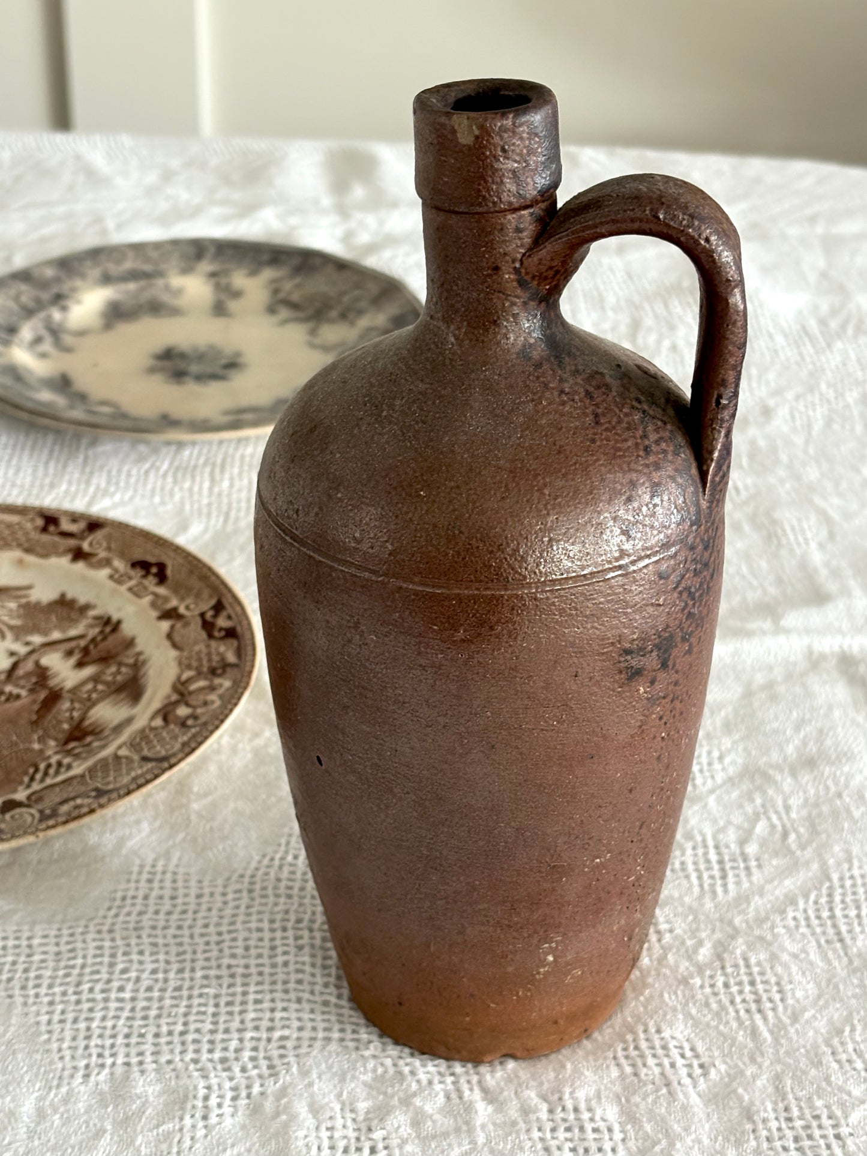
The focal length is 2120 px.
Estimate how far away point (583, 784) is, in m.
0.561
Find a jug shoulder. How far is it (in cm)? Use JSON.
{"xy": [485, 463], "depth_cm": 53.0}
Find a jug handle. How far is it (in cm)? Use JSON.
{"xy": [711, 266], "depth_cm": 53.1}
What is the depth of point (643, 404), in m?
0.549
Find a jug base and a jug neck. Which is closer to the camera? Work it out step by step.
Jug base: pixel (487, 1035), depth ≈ 61.1 cm
Jug neck: pixel (485, 200), depth ≈ 52.9 cm
Depths: 52.9 < 61.1
Closer: jug neck
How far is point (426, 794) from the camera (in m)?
0.563
